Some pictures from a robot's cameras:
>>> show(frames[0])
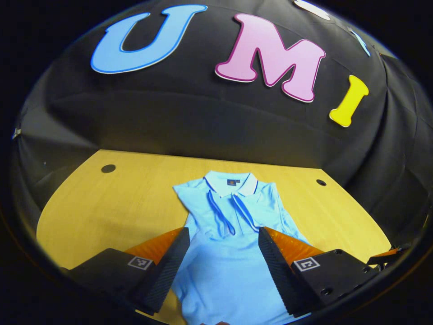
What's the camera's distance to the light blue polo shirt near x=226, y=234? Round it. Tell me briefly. Estimated at 0.26 m.
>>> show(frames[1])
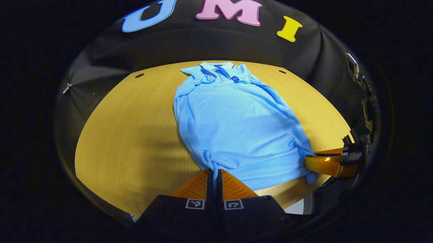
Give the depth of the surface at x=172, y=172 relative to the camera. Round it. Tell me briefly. Maybe 0.14 m.
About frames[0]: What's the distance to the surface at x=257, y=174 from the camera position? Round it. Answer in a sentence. The surface at x=257, y=174 sits about 0.50 m away.
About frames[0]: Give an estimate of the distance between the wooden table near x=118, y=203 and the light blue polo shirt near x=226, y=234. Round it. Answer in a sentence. The distance is about 0.27 m.
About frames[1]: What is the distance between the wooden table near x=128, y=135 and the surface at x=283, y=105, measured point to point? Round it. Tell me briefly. Around 0.39 m, point to point.
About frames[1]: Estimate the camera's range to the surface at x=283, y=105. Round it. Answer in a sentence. The depth is 0.25 m.
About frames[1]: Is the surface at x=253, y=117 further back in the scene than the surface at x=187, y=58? No.
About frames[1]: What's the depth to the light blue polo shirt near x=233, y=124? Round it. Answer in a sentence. The light blue polo shirt near x=233, y=124 sits about 0.21 m away.
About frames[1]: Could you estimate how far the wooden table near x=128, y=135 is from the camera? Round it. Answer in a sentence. It's about 0.18 m away.
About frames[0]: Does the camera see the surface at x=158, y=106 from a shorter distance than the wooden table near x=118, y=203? No.
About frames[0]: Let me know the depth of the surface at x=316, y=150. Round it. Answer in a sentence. The surface at x=316, y=150 sits about 0.52 m away.
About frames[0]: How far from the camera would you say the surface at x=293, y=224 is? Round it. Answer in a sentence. It's 0.30 m away.
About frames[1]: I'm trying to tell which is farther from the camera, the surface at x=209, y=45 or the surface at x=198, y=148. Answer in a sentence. I think the surface at x=209, y=45.
